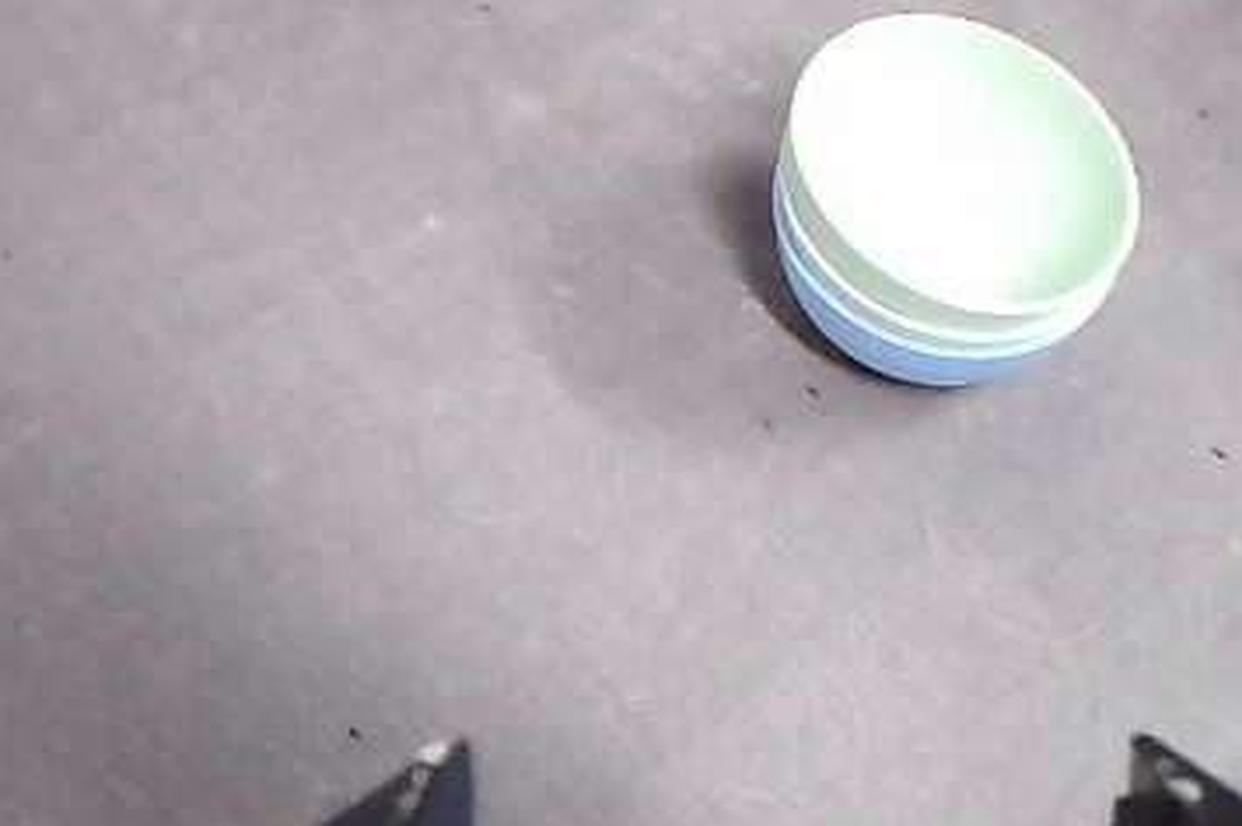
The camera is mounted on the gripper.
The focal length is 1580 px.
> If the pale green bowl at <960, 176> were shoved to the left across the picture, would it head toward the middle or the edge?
the middle
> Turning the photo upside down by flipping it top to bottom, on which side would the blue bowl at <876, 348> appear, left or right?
right
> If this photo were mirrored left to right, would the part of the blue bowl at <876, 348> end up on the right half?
no
